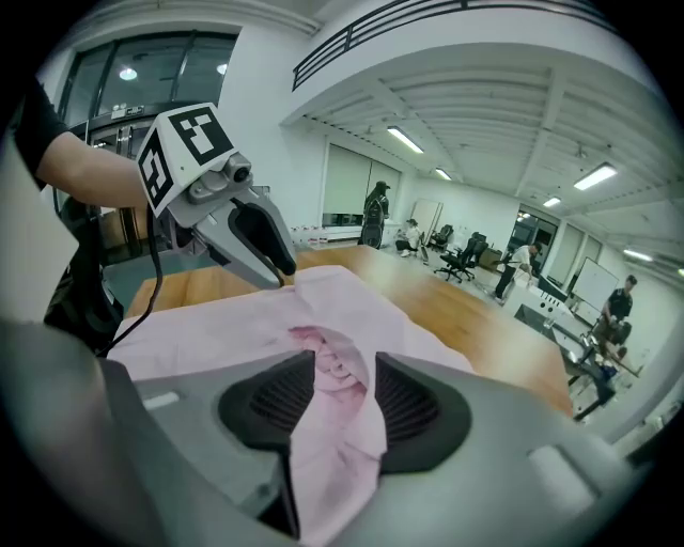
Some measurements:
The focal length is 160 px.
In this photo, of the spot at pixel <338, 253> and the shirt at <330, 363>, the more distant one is the spot at pixel <338, 253>.
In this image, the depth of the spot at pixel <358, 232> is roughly 5.01 m.
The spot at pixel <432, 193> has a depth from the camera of 5.42 m.
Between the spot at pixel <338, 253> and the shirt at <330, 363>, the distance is 0.54 m.
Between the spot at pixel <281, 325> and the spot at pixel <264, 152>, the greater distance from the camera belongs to the spot at pixel <264, 152>.
